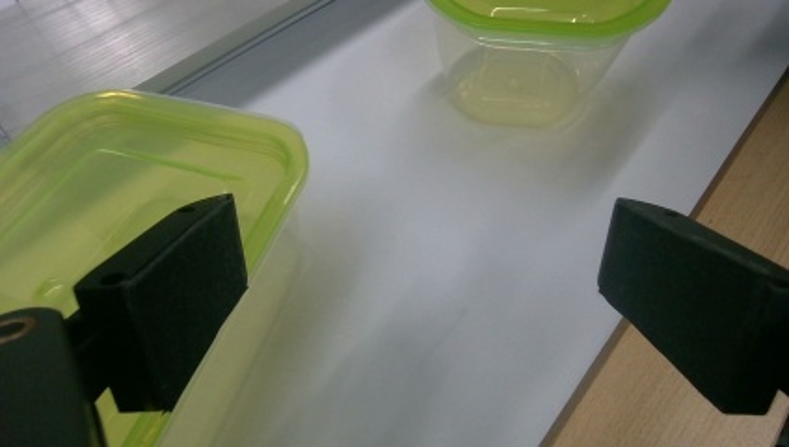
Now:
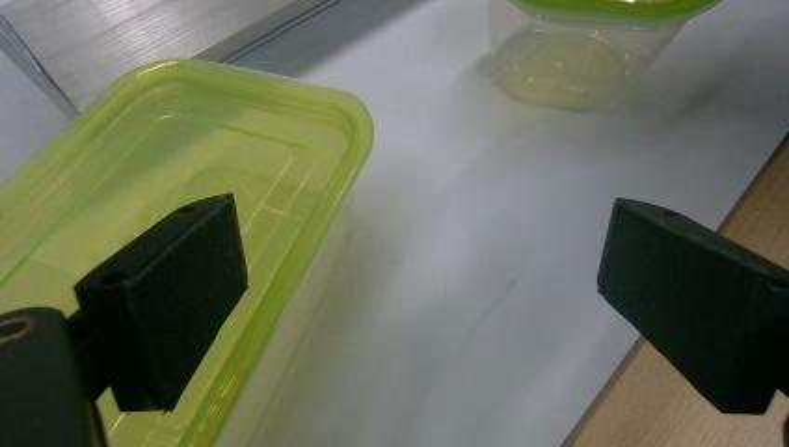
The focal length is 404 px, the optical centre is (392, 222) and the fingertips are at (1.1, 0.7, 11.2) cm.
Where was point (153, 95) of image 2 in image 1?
[86, 129]
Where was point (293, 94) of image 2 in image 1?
[231, 124]
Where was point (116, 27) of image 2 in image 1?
[60, 55]
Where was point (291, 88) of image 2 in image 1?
[230, 119]
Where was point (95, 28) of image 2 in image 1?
[38, 57]
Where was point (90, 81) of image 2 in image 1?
[27, 112]
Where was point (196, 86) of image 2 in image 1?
[131, 119]
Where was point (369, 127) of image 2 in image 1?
[304, 156]
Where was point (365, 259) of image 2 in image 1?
[314, 289]
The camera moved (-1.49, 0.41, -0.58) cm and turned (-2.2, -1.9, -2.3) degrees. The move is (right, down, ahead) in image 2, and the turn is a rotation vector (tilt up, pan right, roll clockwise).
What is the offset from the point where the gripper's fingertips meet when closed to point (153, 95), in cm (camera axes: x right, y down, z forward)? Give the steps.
Match in image 1: (86, 129)
Lens distortion: small
Without the rotation = (86, 129) rotated by (2.2, 1.9, 2.3) degrees = (108, 103)
Parallax in x = 108 − 153 = -45 px
Pixels from centre = 108 − 392 = -284 px
Depth = (focal length × move right − pixels from centre × move ahead) ÷ parallax = (404 × (-1.49) − (-284) × (-0.58)) ÷ (-45) = (-601.96 − 164.72) ÷ (-45) = -766.68 ÷ (-45) = 17.0 cm
Right of the camera ≈ -10.2 cm
Down from the camera ≈ -5.4 cm
Offset = (right, down, depth) − fingertips = (-10.2, -5.4, 17.0) − (1.1, 0.7, 11.2) = (-11.3, -6.1, 5.8) cm
Between the fingers? no
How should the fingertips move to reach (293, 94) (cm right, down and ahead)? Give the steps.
Match in image 1: (231, 124)
Lens distortion: small
Without the rotation = (231, 124) rotated by (2.2, 1.9, 2.3) degrees = (249, 103)
Parallax in x = 249 − 293 = -44 px
Pixels from centre = 249 − 392 = -143 px
Depth = (focal length × move right − pixels from centre × move ahead) ÷ parallax = (404 × (-1.49) − (-143) × (-0.58)) ÷ (-44) = (-601.96 − 82.94) ÷ (-44) = -684.9 ÷ (-44) = 15.6 cm
Right of the camera = (x − centre x) × depth ÷ focal length = (293 − 392) × 15.6 ÷ 404 = -3.8 cm
Down from the camera = (y − centre y) × depth ÷ focal length = (94 − 222) × 15.6 ÷ 404 = -4.9 cm
Offset = (right, down, depth) − fingertips = (-3.8, -4.9, 15.6) − (1.1, 0.7, 11.2) = (-4.9, -5.6, 4.4) cm
Between the fingers? no
